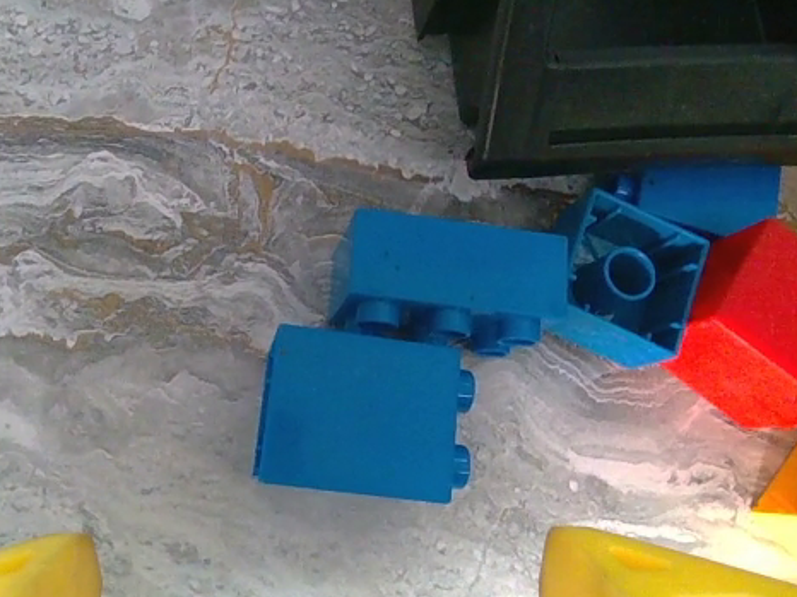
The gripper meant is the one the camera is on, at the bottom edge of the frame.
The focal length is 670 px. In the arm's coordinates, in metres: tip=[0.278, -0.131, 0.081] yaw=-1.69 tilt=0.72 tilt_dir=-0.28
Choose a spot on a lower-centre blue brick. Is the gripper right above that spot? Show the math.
Lower-centre blue brick: at (361, 409)
Where the gripper would land: (277, 538)
Gap right in the picture ≈ 0.013 m
Gap up in the picture ≈ 0.027 m
Picture right, in the arm's axes = (cos(yaw), sin(yaw)) = (cos(-1.69), sin(-1.69)) = (-0.119, -0.993)
Picture up, in the arm's axes = (-sin(yaw), cos(yaw)) = (0.993, -0.119)
Move = gap right × picture right + gap up × picture up = 0.013 × (-0.119, -0.993) + 0.027 × (0.993, -0.119) = (0.025, -0.016) m
Target = tip + move = (0.278, -0.131) + (0.025, -0.016) = (0.303, -0.147) m
Distance to move = √(0.025² + (-0.016)²) = 0.030 m
Lined up (within 0.02 m)? 0.030 ≥ 0.02, so no
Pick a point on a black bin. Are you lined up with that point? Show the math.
Black bin: at (628, 50)
Where the gripper would land: (277, 538)
Gap right in the picture ≈ 0.070 m
Gap up in the picture ≈ 0.103 m
Picture right, in the arm's axes = (cos(yaw), sin(yaw)) = (cos(-1.69), sin(-1.69)) = (-0.119, -0.993)
Picture up, in the arm's axes = (-sin(yaw), cos(yaw)) = (0.993, -0.119)
Move = gap right × picture right + gap up × picture up = 0.070 × (-0.119, -0.993) + 0.103 × (0.993, -0.119) = (0.094, -0.082) m
Target = tip + move = (0.278, -0.131) + (0.094, -0.082) = (0.372, -0.213) m
Distance to move = √(0.094² + (-0.082)²) = 0.125 m
Lined up (within 0.02 m)? 0.125 ≥ 0.02, so no
